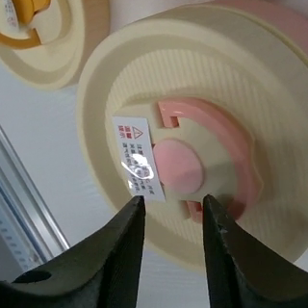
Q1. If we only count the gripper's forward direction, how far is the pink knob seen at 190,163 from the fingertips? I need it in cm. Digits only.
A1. 1.2

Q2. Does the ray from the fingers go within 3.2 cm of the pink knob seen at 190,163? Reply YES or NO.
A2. YES

